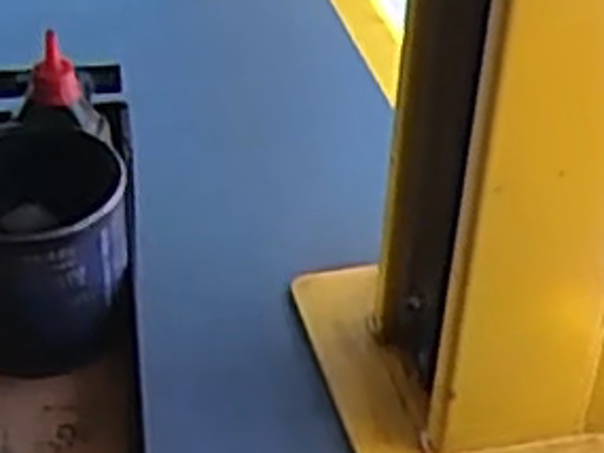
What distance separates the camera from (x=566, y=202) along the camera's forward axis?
1558mm

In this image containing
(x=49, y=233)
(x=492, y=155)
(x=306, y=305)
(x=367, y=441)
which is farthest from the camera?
(x=306, y=305)

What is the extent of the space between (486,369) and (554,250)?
16.8 cm

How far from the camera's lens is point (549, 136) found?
1492mm

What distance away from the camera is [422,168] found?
1.76m

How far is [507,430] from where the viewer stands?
1.72 m

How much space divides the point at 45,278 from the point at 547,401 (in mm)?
1127

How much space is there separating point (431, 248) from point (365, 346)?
0.541 feet

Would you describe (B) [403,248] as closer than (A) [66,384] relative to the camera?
No

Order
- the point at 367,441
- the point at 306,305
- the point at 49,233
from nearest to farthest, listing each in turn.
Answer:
the point at 49,233, the point at 367,441, the point at 306,305

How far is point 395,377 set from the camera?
1.84 m

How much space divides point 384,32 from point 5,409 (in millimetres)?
2033

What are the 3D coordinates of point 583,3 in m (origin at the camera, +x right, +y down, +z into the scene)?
(0.282, -0.226, 1.401)

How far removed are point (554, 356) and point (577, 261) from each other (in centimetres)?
12.7

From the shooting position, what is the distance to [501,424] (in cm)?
170.4

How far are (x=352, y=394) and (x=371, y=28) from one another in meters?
1.06

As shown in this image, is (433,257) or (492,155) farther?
(433,257)

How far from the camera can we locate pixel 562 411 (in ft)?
5.61

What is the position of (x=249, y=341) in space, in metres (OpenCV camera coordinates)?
(-0.072, 0.158, 1.843)

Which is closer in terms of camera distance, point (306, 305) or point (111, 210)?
point (111, 210)

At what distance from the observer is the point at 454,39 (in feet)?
5.53

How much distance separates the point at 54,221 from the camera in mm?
647

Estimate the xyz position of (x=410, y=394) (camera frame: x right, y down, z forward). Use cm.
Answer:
(14.4, 22.7, 183.9)
